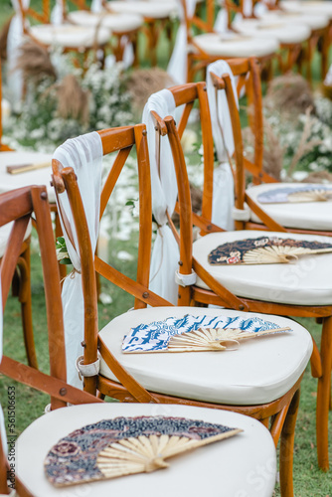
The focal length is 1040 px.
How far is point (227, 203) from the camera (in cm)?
279.4
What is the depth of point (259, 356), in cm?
195.7
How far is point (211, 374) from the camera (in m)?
1.906
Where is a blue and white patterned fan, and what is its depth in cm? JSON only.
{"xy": [196, 334], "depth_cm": 202.5}
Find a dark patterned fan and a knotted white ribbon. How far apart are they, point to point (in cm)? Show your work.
Dark patterned fan: at (126, 446), depth ≈ 172.2 cm
Knotted white ribbon: at (89, 195), depth ≈ 198.2 cm
Offset in the image plane ≈ 43.7 cm
Depth offset = 198.2 - 172.2 = 26.0 cm
Straight-line distance = √(offset in the image plane² + depth offset²) = √(43.7² + 26.0²) = 50.8 cm
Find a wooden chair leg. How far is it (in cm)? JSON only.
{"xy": [27, 307], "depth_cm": 273.6}
